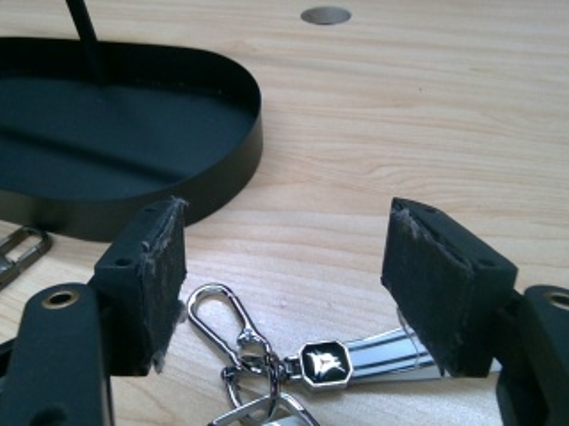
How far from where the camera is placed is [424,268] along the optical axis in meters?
0.087

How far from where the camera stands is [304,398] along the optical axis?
14.0 centimetres

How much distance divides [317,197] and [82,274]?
12.4cm

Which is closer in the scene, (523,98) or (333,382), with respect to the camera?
(333,382)

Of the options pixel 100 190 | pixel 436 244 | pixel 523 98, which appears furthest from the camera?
pixel 523 98

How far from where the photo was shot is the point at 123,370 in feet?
0.241

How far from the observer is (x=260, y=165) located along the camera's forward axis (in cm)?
22.9

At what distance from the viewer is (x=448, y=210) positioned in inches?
8.03

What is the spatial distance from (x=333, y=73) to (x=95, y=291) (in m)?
0.277

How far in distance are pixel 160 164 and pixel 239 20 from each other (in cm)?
22.7

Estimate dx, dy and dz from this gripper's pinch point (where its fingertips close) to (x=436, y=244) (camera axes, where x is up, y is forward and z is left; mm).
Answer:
(0, -30, -32)

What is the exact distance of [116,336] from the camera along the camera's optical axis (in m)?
0.071

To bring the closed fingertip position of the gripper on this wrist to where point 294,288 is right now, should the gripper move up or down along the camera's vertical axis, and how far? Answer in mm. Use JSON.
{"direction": "down", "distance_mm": 27}

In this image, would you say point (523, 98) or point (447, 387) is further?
point (523, 98)

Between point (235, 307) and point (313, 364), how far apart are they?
4.1cm

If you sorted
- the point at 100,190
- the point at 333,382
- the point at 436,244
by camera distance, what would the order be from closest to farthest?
the point at 436,244 → the point at 333,382 → the point at 100,190

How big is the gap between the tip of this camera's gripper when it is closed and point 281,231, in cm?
8.1

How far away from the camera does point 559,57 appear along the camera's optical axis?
1.032 feet

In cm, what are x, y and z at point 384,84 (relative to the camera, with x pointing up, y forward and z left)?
(9.5, 29.1, -7.3)

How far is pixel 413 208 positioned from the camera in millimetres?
96

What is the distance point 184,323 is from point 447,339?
112 millimetres

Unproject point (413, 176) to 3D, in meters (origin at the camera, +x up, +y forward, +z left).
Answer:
(0.020, 0.221, -0.071)

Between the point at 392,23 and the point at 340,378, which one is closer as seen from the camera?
the point at 340,378

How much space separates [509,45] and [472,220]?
21.6 cm

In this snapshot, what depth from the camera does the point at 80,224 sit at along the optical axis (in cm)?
18.0

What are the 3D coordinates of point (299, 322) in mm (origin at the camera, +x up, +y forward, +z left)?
(-45, 160, -6)

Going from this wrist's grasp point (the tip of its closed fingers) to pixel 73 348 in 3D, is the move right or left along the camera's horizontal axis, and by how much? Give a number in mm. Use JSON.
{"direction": "left", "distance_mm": 30}
